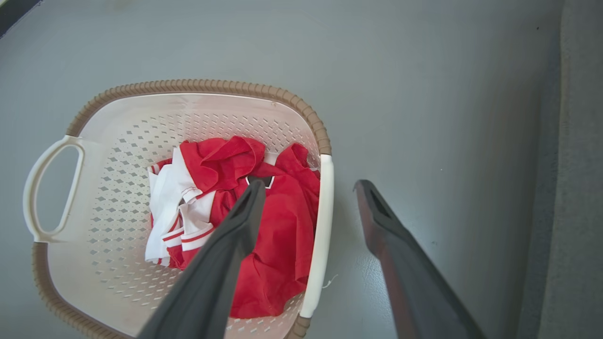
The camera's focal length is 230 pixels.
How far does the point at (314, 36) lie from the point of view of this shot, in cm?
Roughly 36.9 cm from the viewpoint.
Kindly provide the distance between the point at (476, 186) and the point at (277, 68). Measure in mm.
It comes to 326 mm.
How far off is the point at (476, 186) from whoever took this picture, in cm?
About 28.7 cm from the camera.
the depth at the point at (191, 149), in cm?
30.7 cm.
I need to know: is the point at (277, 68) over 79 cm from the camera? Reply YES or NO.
NO
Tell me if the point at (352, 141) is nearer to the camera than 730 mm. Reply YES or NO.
YES
